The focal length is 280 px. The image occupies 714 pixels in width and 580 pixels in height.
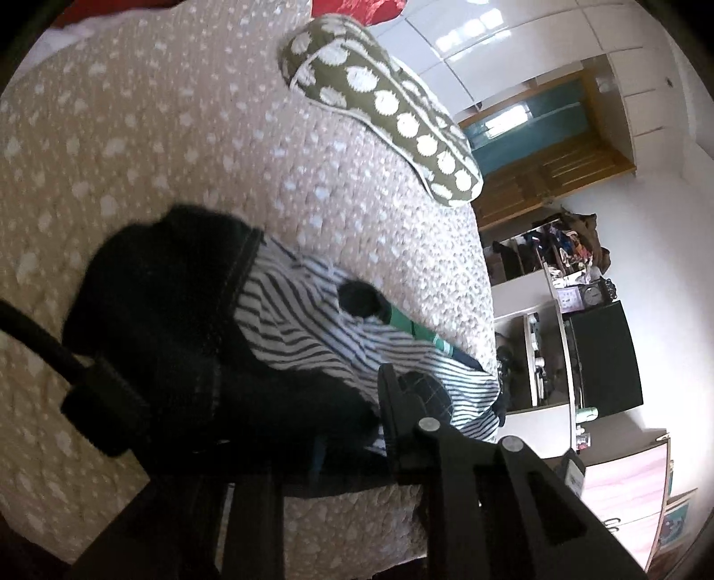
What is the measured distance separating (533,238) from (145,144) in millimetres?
2455

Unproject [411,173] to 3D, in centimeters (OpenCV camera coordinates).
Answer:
(9.5, -21.5, 42.6)

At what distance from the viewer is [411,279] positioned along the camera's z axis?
32.2 centimetres

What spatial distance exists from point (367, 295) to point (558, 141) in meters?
3.614

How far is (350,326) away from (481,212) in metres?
2.831

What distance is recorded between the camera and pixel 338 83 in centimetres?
25.5

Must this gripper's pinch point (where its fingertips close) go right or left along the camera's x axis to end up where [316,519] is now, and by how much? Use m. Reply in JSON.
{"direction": "left", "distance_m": 0.027}

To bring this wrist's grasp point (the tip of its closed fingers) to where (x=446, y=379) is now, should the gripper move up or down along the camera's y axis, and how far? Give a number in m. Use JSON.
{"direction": "down", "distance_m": 0.049}

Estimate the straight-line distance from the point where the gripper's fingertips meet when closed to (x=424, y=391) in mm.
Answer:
139

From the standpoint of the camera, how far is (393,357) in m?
0.225

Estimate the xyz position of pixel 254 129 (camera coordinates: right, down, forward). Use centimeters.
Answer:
(-9.2, -15.7, 20.4)

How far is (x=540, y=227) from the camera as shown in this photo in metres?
1.890

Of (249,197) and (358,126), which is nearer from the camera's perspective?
(249,197)

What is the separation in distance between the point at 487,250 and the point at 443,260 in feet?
7.020

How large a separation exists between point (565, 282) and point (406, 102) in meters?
1.990

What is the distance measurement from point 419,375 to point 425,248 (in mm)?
206

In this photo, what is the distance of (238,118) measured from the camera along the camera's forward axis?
0.193 m

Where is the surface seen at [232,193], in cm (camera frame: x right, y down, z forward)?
(-8.8, -7.6, 17.1)

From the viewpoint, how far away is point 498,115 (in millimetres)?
2205

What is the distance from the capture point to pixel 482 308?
466 millimetres

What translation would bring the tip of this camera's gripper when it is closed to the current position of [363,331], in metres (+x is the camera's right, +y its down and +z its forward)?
(0.007, -0.011, 0.081)

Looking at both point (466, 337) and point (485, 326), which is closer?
point (466, 337)

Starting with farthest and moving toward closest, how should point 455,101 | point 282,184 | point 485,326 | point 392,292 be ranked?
1. point 455,101
2. point 485,326
3. point 392,292
4. point 282,184

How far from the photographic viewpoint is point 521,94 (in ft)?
5.584

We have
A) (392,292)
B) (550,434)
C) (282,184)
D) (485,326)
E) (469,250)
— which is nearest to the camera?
(282,184)

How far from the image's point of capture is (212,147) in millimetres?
166

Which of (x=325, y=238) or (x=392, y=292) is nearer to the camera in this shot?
(x=325, y=238)
